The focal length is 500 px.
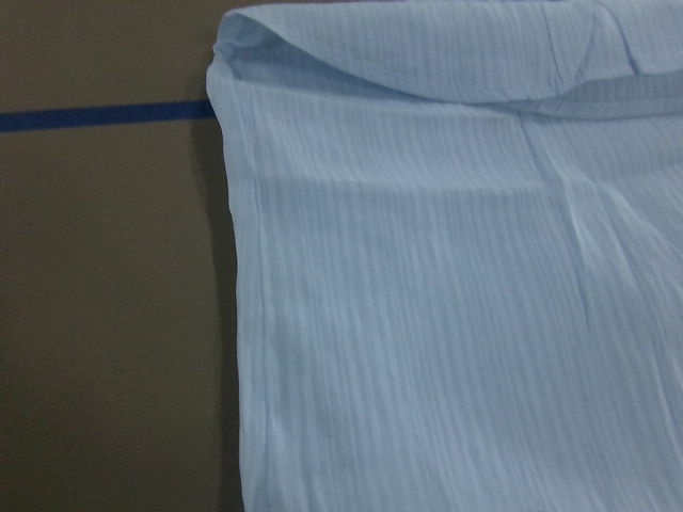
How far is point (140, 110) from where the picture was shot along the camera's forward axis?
0.239m

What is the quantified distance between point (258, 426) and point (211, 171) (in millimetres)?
119

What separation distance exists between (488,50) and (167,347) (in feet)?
0.749

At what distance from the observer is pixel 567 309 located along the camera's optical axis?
0.247 meters

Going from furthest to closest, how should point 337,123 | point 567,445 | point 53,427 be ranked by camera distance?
1. point 337,123
2. point 567,445
3. point 53,427

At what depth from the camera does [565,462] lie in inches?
8.72

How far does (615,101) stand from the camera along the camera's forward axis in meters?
0.289

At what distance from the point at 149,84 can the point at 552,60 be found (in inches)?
8.62

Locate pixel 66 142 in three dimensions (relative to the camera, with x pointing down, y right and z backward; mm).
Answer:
(-54, -127, -229)

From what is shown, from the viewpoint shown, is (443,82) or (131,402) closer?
(131,402)

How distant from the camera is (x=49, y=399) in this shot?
0.195m

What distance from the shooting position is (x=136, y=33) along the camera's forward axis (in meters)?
0.252

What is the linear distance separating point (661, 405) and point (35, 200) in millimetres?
303

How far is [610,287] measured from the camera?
252mm

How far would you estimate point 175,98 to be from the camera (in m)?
0.245

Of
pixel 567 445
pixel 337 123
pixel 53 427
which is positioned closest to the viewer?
pixel 53 427

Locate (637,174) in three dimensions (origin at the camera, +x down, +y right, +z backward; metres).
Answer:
(-0.048, 0.168, -0.281)

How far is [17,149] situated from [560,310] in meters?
0.267

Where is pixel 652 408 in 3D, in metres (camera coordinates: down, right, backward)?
(0.071, 0.148, -0.235)

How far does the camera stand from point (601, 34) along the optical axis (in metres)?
0.291

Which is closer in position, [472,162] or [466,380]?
[466,380]

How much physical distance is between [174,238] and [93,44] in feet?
0.365

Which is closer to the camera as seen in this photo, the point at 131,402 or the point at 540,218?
the point at 131,402
